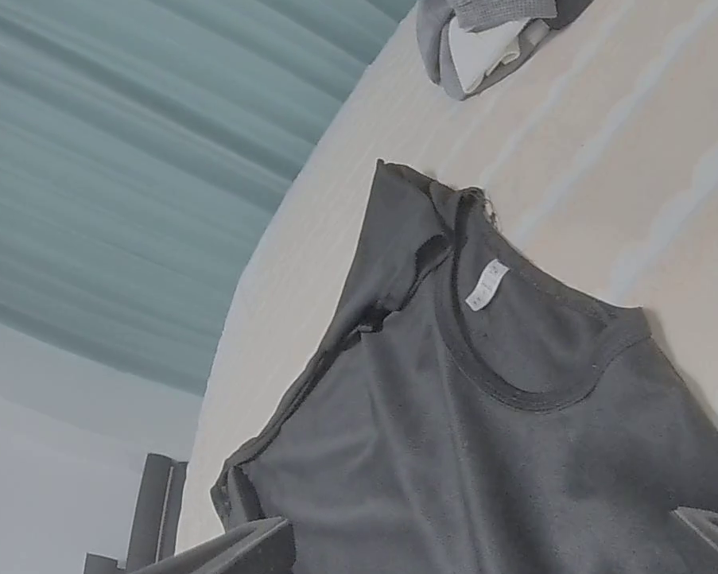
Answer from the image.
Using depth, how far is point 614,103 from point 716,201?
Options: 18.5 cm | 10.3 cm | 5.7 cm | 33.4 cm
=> 10.3 cm
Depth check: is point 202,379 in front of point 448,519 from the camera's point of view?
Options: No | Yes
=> No
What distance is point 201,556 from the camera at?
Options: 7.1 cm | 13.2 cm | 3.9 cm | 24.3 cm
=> 7.1 cm
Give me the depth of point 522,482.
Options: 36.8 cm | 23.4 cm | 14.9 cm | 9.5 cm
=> 14.9 cm
